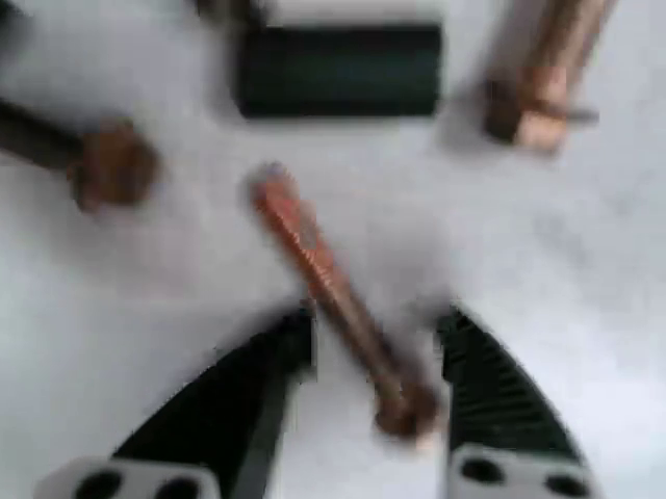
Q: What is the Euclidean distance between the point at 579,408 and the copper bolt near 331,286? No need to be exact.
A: I get 8 cm.
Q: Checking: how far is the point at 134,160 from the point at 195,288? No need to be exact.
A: Approximately 4 cm.
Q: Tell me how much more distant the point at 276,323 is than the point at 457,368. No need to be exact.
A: 2 cm more distance.
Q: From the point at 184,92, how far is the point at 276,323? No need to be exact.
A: roughly 6 cm
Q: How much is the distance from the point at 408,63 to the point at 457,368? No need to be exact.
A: ~6 cm
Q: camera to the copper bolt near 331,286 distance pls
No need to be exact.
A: That's 11 cm.
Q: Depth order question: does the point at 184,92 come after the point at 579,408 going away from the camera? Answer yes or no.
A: no
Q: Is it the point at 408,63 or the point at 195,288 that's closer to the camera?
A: That's the point at 408,63.
